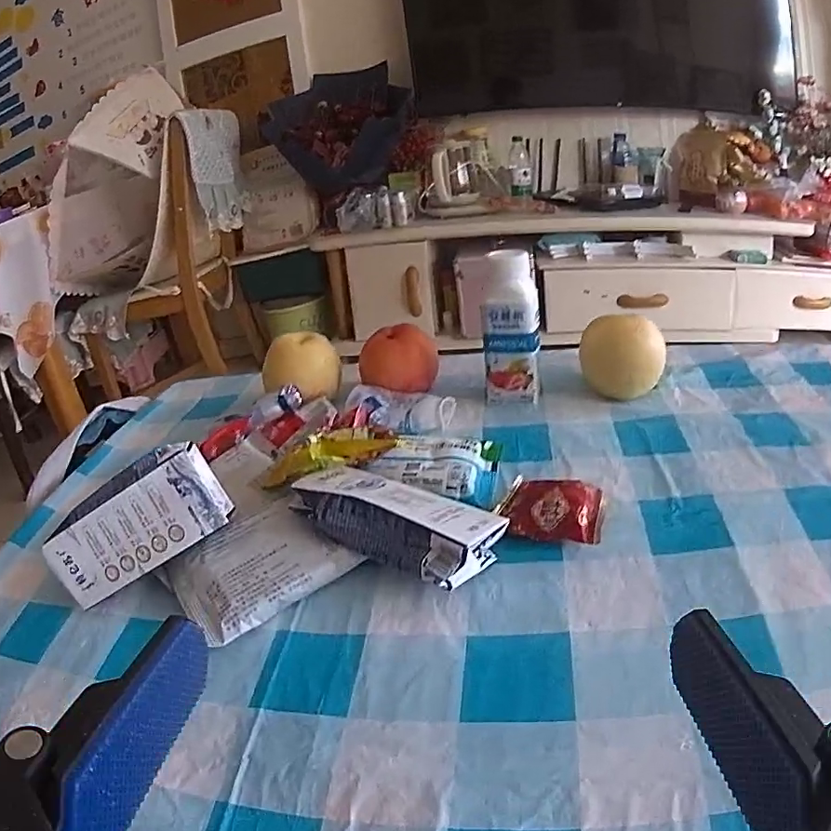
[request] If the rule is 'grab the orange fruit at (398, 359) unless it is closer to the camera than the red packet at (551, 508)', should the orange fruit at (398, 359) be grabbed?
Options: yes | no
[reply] yes
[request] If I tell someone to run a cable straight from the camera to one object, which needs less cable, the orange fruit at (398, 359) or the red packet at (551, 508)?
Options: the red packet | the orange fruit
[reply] the red packet
